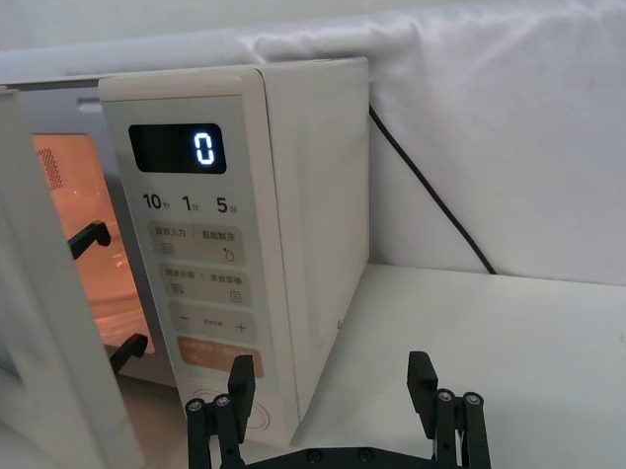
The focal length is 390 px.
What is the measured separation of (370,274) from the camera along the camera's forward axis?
504mm

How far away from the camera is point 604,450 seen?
0.863ft

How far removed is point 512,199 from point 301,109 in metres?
0.31

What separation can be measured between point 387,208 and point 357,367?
0.22 metres

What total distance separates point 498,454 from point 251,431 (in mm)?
173

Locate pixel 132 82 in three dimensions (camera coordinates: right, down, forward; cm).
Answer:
(-8.5, -7.2, 18.5)

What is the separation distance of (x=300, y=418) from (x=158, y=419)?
0.12 metres

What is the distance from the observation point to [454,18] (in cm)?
38.1

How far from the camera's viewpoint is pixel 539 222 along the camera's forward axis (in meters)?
0.44

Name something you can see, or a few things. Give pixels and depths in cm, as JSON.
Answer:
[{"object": "orange key", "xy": [219, 355], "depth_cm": 24.2}, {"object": "white table", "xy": [510, 353], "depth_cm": 35.6}, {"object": "display", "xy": [180, 147], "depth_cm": 19.0}, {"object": "button", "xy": [259, 418], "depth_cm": 25.7}]

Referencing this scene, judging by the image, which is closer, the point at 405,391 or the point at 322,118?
the point at 322,118

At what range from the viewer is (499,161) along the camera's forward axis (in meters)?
0.42

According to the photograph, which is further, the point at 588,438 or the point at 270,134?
the point at 588,438

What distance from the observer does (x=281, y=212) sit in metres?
0.21

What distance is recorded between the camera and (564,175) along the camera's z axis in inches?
15.97

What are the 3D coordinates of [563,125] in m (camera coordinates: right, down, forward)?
(0.251, -0.109, 0.386)

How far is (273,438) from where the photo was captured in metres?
0.26

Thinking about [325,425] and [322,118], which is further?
[325,425]
